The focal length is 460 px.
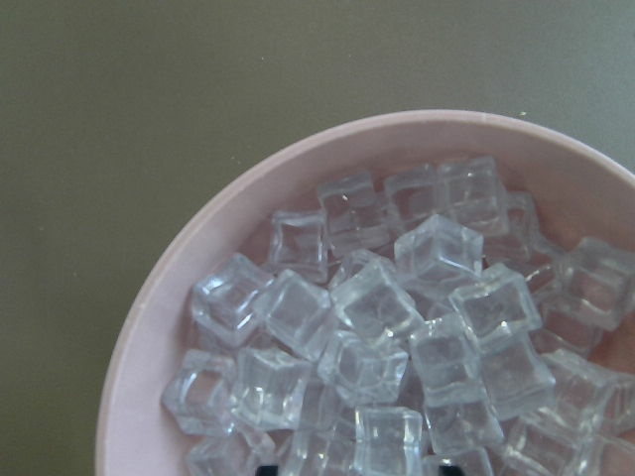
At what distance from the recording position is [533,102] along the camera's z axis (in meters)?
0.241

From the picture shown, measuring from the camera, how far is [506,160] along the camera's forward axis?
6.02 inches

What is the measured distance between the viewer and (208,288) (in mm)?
159

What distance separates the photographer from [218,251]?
0.509ft

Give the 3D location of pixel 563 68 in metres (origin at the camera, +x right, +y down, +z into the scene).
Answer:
(0.130, -0.089, 0.243)

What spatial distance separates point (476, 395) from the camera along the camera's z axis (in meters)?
0.162

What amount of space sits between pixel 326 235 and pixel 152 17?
155 millimetres

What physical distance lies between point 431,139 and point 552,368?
0.092 metres

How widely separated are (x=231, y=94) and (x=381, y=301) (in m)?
0.136

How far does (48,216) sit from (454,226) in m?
0.192

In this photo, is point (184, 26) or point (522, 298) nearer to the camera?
point (522, 298)

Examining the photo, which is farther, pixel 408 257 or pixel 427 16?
pixel 427 16

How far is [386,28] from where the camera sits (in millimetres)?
239

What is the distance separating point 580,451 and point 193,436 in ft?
0.456

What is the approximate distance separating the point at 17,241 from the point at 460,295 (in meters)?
0.208

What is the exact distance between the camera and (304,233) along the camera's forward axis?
0.550 ft

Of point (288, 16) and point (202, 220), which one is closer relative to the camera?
point (202, 220)

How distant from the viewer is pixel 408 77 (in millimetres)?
238

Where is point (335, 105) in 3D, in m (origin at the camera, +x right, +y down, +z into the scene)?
(0.009, -0.067, 0.235)

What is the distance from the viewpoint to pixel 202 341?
16.5 cm

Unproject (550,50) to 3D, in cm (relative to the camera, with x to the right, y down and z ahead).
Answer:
(12.3, -9.9, 24.3)

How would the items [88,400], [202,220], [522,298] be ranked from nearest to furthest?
[202,220], [522,298], [88,400]

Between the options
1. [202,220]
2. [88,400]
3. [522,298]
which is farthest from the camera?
[88,400]
